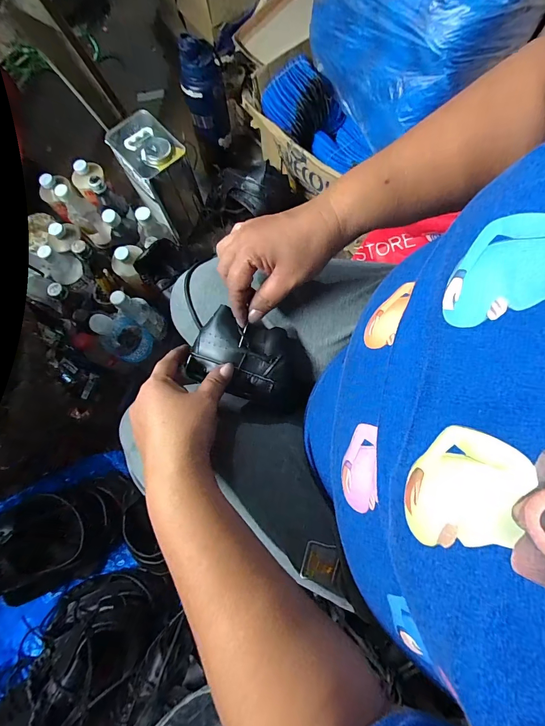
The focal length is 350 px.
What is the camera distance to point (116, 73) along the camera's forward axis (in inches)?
43.00

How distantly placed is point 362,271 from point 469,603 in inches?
12.35

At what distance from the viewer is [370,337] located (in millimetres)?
240

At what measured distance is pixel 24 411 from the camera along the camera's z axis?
51.5cm

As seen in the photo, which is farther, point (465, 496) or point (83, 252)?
point (83, 252)

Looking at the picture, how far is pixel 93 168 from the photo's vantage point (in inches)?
31.45

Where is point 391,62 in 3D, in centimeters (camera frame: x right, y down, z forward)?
(18.3, -46.1, 53.0)

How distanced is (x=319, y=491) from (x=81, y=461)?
0.611 m

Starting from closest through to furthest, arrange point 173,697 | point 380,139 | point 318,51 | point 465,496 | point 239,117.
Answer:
point 465,496, point 173,697, point 380,139, point 318,51, point 239,117

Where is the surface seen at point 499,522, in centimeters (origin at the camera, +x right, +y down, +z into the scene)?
(8.1, 5.7, 12.3)

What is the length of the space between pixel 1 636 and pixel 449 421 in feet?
3.056

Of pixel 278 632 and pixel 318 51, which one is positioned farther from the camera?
pixel 318 51

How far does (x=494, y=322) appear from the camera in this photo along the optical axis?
0.150m

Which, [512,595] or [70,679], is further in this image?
[70,679]

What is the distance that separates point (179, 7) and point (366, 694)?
1.310 meters

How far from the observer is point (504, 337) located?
0.479ft

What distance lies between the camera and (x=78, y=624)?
58.6 centimetres

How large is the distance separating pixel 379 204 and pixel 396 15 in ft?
1.454

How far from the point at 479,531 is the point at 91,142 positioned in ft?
4.105

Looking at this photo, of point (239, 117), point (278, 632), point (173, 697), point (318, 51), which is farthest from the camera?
point (239, 117)

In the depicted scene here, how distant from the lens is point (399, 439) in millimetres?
181

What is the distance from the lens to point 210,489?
0.244 m

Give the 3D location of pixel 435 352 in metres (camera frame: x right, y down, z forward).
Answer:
(0.080, -0.005, 0.171)
